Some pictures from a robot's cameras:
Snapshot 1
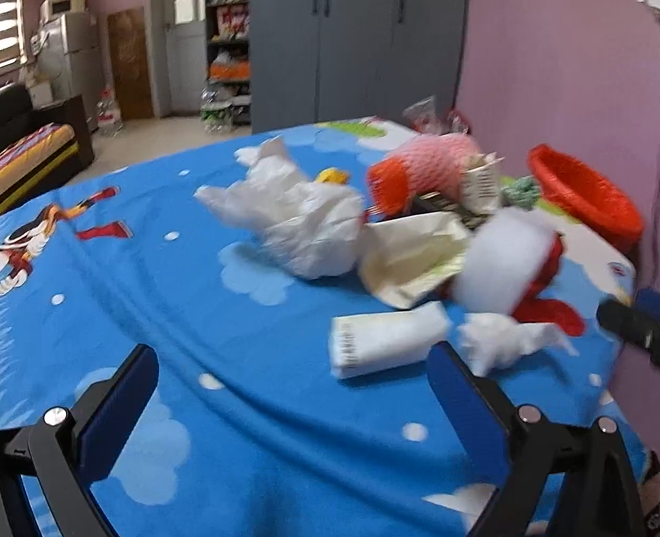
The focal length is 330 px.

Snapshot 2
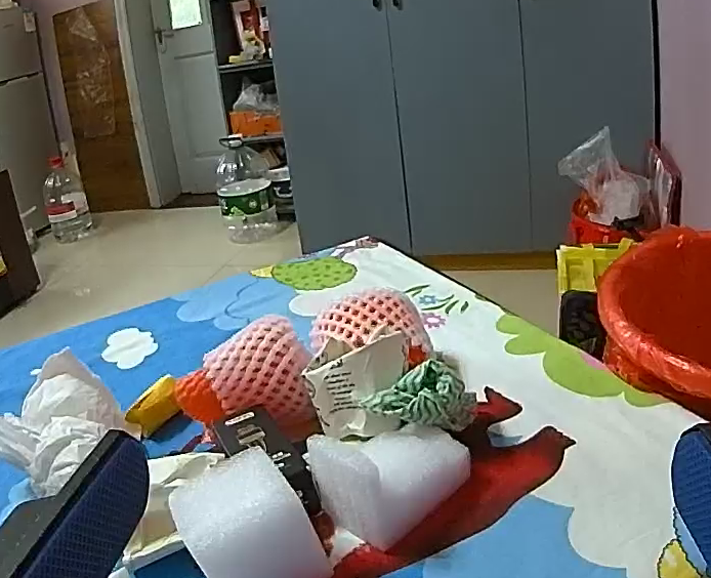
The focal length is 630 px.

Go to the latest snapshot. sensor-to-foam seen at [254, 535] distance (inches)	11
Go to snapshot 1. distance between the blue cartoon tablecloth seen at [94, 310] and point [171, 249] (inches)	4
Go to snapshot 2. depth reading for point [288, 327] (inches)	17
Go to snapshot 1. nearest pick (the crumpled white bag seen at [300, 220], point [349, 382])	point [349, 382]
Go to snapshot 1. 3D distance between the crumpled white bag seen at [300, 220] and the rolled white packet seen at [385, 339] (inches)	4
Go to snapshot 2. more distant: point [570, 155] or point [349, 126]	point [349, 126]
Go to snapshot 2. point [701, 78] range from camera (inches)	45
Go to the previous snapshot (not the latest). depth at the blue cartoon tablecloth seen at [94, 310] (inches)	8
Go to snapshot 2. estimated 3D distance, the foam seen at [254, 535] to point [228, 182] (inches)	97
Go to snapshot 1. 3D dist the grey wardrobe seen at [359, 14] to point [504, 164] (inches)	44
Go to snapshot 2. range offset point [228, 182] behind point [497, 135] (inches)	30
